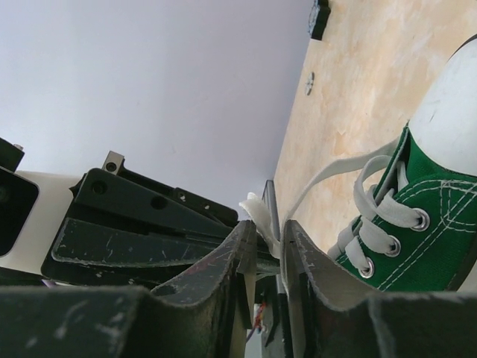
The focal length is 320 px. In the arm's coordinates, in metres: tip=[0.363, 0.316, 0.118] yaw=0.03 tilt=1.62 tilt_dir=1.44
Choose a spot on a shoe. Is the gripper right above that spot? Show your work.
Shoe: pixel (467, 209)
Spot straight below the gripper: (357, 242)
Offset right in the picture ≈ 0.046 m
Offset up in the picture ≈ -0.017 m (as if seen from straight overhead; perspective puts the point's pixel above the landing spot)
Picture right, in the arm's axes = (cos(yaw), sin(yaw)) = (cos(0.03), sin(0.03)) = (1.000, 0.030)
Picture up, in the arm's axes = (-sin(yaw), cos(yaw)) = (-0.030, 1.000)
Move = offset right × picture right + offset up × picture up = 0.046 × (1.000, 0.030) + (-0.017) × (-0.030, 1.000) = (0.047, -0.016) m
New position = tip + move = (0.363, 0.316) + (0.047, -0.016) = (0.410, 0.300) m
Length of the move = √(0.047² + (-0.016)²) = 0.050 m
Lined up (within 0.02 m)? 0.050 ≥ 0.02, so no
